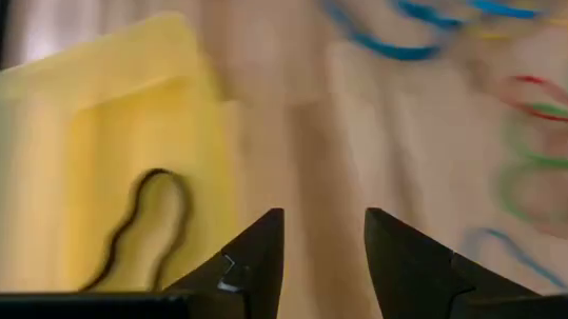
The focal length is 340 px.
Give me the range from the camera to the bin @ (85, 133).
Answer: Approx. 0.340 m
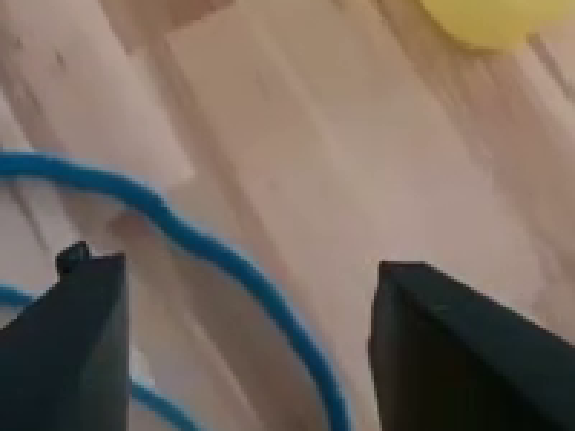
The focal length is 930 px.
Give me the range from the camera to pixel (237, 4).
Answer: Approx. 0.324 m
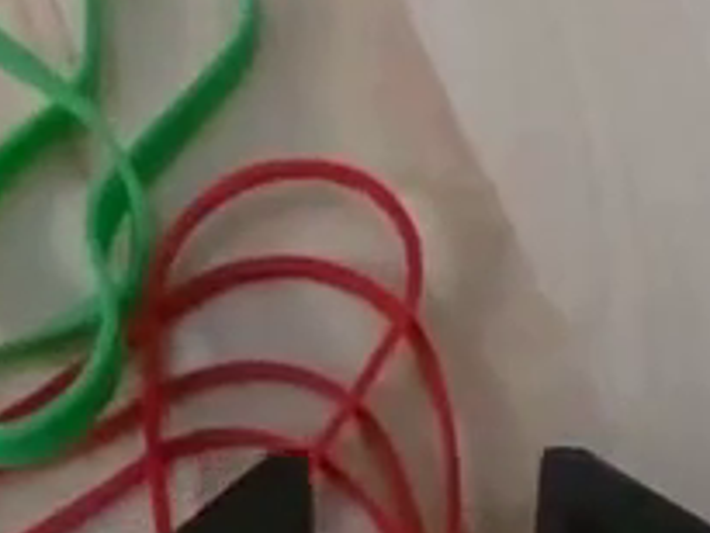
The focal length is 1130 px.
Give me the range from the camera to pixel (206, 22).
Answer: Approx. 0.140 m
